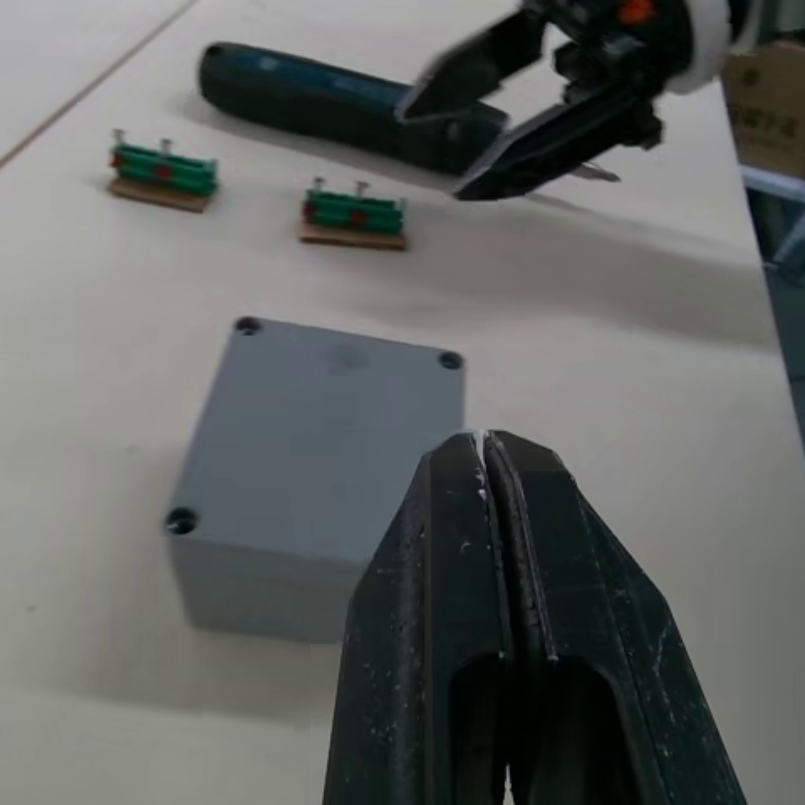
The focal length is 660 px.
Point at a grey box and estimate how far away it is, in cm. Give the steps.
Pixel: (319, 426)
Edge pixels: (257, 633), (360, 335)
Apparent size = √((360 − 257)² + (633 − 335)²) = 315 px
Physical size ≈ 9.1 cm
Distance from the camera = focal length × physical size ÷ apparent size = 660 × 9.1 ÷ 315 = 19.1 cm
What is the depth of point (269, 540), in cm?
15.5
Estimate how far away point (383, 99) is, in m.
0.338
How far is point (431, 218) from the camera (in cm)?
33.9
